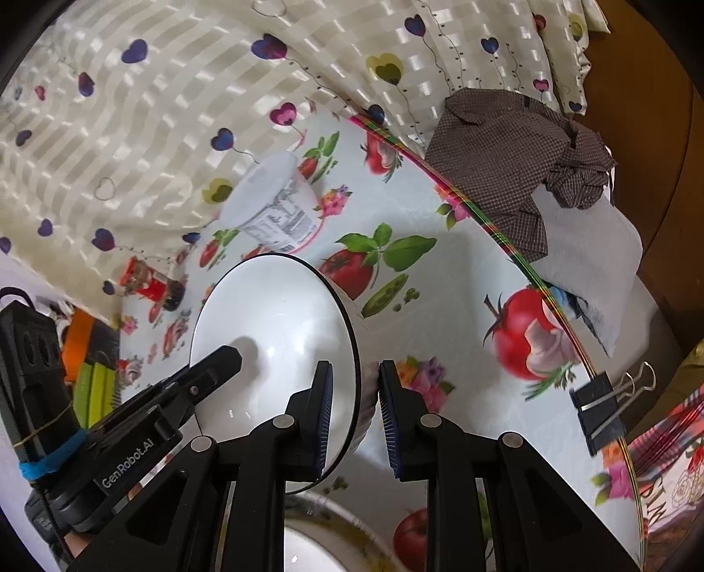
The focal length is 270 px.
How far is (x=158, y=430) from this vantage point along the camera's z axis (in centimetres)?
8.1

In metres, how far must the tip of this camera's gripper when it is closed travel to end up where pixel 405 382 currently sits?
0.080

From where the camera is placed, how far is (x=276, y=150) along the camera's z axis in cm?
46.7

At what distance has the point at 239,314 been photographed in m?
0.160

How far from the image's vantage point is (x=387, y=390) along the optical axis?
97 millimetres

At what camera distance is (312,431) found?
0.076m

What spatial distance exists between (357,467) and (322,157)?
42.0 centimetres

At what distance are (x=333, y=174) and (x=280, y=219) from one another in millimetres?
132

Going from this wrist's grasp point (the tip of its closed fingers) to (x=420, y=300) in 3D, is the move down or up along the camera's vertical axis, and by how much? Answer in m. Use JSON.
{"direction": "up", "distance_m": 0.035}

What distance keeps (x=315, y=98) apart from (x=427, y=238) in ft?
1.264

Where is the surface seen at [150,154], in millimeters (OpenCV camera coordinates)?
(-379, -274, 352)

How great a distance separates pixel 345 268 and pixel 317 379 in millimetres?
181

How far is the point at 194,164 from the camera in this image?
414 millimetres

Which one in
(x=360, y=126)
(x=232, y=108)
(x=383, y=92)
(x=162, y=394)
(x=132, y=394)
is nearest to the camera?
(x=162, y=394)

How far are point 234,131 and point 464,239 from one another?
0.449 metres

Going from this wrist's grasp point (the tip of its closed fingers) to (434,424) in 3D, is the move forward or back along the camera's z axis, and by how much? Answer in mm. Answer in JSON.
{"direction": "back", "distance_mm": 55}

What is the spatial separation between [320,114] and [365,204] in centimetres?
23.7

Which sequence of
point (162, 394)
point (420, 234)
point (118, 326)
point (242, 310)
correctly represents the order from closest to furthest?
1. point (162, 394)
2. point (242, 310)
3. point (420, 234)
4. point (118, 326)

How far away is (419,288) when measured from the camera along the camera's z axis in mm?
221

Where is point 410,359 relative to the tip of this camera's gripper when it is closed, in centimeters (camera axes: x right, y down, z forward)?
(4.4, 0.9, 7.0)

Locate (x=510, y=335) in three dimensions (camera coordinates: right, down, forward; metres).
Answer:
(0.113, 0.026, 0.167)

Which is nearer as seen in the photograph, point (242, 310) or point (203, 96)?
point (242, 310)

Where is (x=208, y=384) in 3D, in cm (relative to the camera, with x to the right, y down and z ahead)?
(-7.8, 4.7, 12.9)

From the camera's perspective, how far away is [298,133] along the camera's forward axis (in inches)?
17.87

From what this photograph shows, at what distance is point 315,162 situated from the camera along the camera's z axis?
406 millimetres

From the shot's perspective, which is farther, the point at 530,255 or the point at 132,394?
the point at 132,394

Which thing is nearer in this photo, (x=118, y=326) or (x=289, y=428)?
(x=289, y=428)
